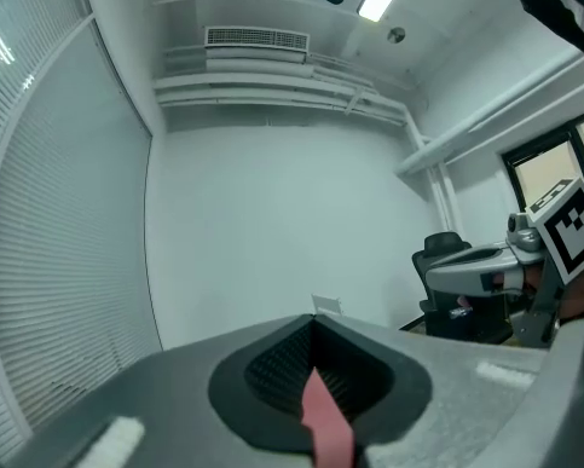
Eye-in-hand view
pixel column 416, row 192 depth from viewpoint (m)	2.1
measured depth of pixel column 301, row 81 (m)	1.3
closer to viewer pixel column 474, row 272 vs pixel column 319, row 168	pixel column 474, row 272
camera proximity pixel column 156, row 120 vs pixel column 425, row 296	pixel column 156, row 120
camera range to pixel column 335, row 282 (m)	1.6
